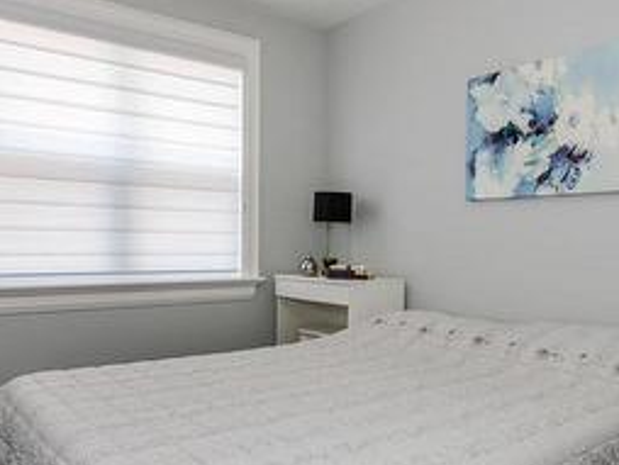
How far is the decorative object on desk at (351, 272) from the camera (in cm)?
357.0
